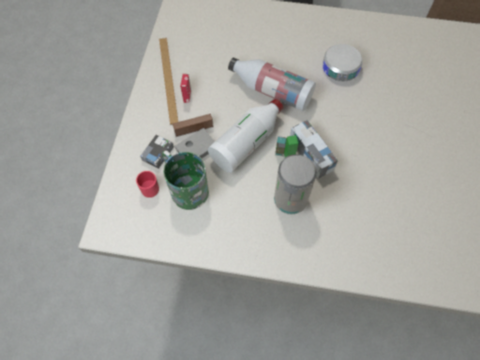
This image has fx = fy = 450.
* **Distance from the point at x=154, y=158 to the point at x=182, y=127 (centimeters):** 8.8
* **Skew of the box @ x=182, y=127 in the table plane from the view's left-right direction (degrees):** 18
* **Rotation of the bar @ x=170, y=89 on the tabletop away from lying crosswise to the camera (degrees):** 80
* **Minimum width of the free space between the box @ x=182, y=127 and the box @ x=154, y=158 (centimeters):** 2.2
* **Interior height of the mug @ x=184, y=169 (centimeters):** 9.2
